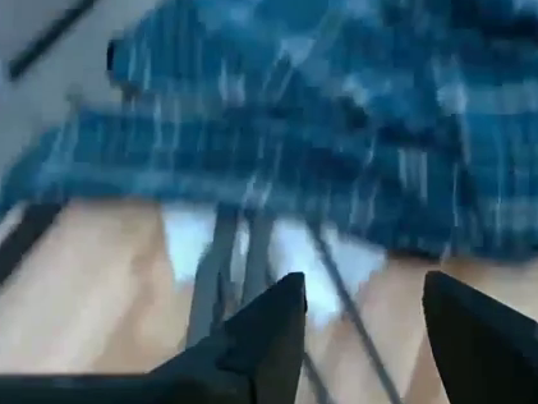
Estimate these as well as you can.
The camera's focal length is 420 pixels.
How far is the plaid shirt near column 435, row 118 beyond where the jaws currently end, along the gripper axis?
36.2 cm
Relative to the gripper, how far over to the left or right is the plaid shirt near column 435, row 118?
right: 10.0 cm
